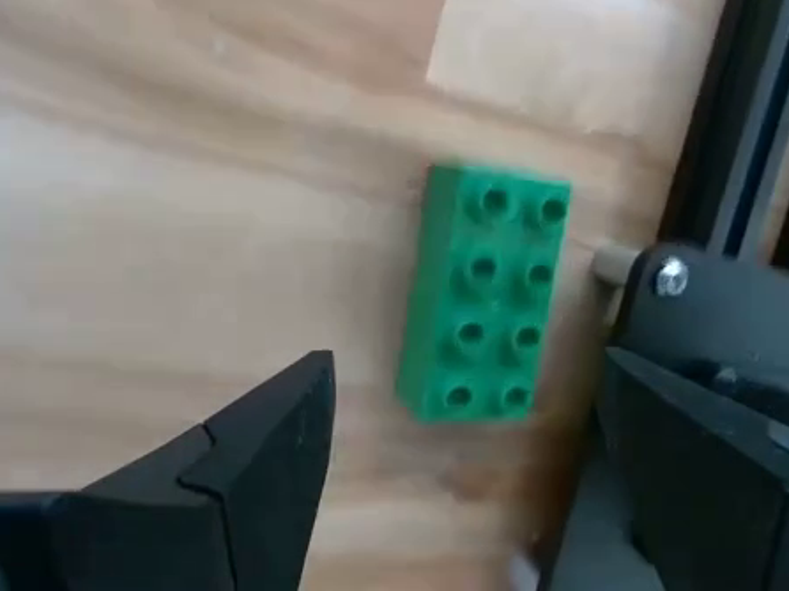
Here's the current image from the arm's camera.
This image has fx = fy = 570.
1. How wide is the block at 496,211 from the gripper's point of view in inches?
1.4 inches
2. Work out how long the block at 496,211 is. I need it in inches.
2.5 inches
